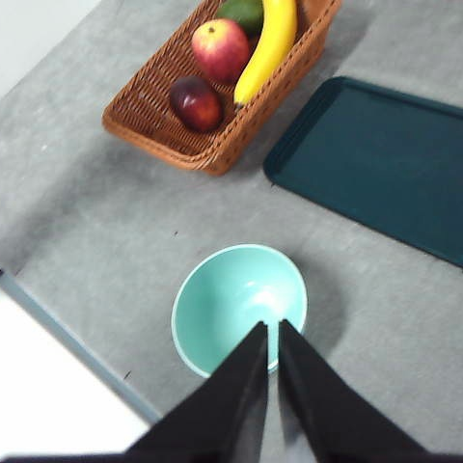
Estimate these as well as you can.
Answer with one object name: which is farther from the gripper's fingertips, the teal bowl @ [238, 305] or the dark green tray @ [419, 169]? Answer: the dark green tray
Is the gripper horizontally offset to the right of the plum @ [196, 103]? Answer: yes
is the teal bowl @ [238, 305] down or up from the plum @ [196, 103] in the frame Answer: down
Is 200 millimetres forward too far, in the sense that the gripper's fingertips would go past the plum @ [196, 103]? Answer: no
